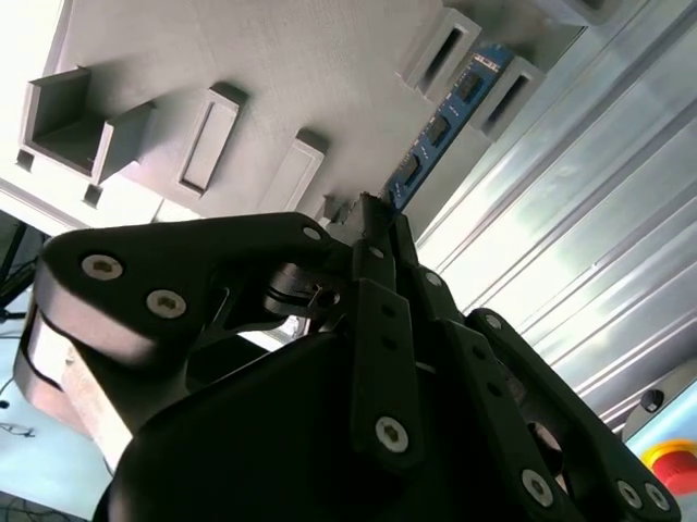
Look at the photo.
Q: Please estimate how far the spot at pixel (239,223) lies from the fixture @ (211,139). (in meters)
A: About 0.132 m.
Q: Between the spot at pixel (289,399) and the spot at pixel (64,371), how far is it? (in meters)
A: About 0.041 m.
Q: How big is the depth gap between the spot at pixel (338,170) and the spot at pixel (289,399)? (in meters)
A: About 0.162 m.
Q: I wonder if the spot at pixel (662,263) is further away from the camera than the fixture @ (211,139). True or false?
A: True.
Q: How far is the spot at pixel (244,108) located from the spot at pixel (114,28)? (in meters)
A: About 0.069 m.
